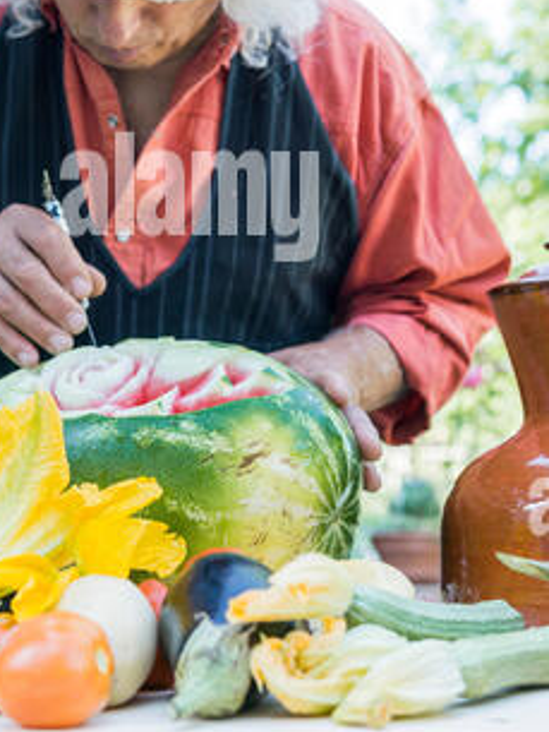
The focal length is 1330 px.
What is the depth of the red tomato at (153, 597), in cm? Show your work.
Endpoints: (140, 583), (159, 615)
Actual span ≈ 3.6 cm
Apparent span = sqrt((159 - 140)^2 + (615 - 583)^2) = 37 px
Distance from the camera = focal length * actual span / apparent span = 1330 * 3.6 / 37 = 129.4 cm
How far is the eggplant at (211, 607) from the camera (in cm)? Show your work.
Endpoints: (219, 551), (203, 717)
Actual span ≈ 13.7 cm
Apparent span = sqrt((219 - 203)^2 + (717 - 551)^2) = 167 px
Distance from the camera = focal length * actual span / apparent span = 1330 * 13.7 / 167 = 109.1 cm
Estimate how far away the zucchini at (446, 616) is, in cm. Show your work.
Endpoints: (348, 609), (524, 627)
Actual span ≈ 15.8 cm
Apparent span = sqrt((524 - 348)^2 + (627 - 609)^2) = 177 px
Distance from the camera = focal length * actual span / apparent span = 1330 * 15.8 / 177 = 118.7 cm
